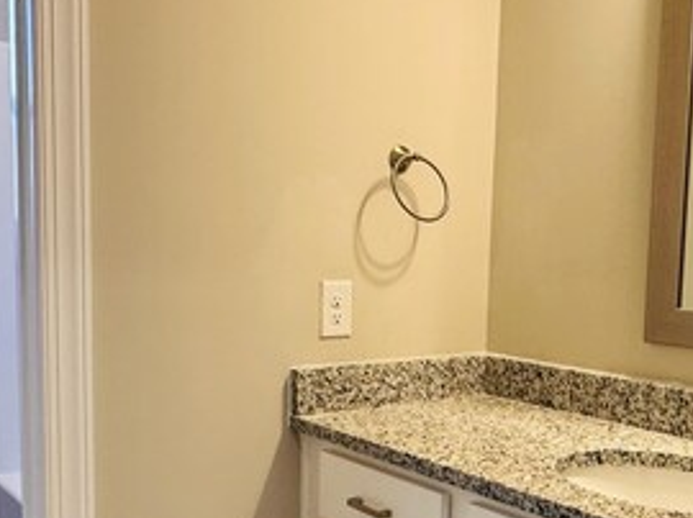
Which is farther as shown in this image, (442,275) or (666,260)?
(442,275)

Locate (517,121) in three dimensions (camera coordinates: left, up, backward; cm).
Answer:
(-41, 32, -198)

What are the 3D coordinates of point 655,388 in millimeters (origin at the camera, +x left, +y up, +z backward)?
(-621, -259, -1600)

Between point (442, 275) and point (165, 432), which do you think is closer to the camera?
point (165, 432)

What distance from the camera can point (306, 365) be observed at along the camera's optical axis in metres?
1.77

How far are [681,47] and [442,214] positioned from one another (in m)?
0.63

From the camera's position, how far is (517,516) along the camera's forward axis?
1233 mm

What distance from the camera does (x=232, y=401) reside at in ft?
5.51

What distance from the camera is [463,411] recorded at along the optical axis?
1.78m

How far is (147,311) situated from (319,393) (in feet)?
1.30

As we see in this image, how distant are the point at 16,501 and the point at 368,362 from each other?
4.85ft

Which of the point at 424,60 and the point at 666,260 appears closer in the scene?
the point at 666,260

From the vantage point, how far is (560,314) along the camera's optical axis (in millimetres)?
1856

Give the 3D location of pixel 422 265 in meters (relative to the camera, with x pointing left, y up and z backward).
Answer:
(-0.18, -0.02, -1.93)

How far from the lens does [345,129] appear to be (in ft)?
5.89

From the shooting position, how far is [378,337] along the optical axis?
1860 mm

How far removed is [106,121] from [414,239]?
70 centimetres

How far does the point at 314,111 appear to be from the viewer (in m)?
1.76

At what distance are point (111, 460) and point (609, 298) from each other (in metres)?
1.04

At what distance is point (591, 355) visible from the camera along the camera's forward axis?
1779 millimetres

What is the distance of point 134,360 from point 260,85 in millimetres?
575
